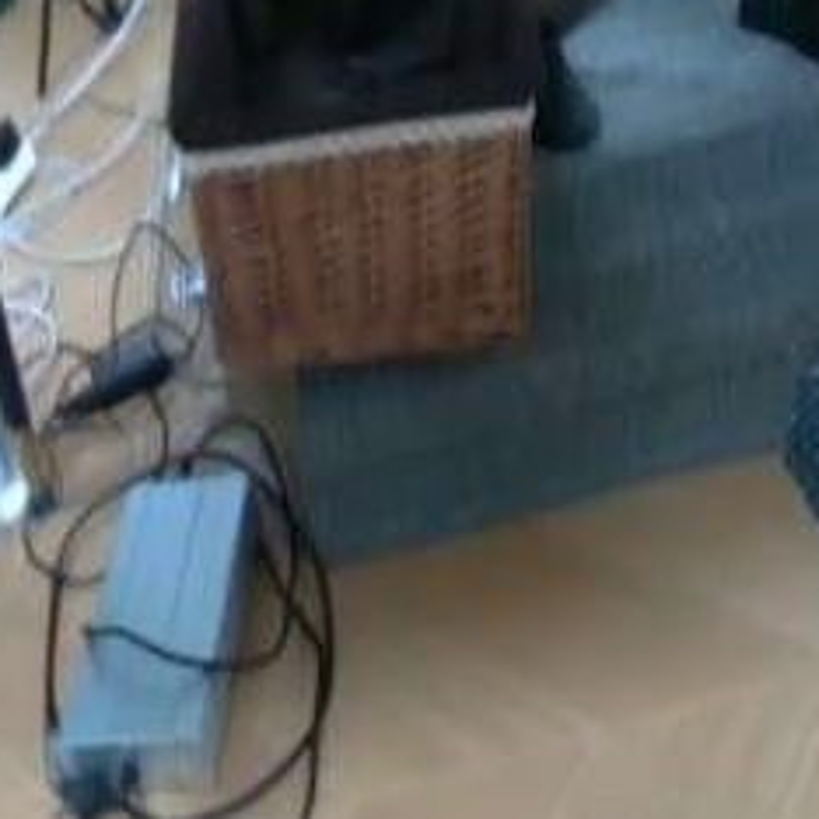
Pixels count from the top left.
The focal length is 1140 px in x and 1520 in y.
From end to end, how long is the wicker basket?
30.3cm.

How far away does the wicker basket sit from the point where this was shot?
101.9cm.

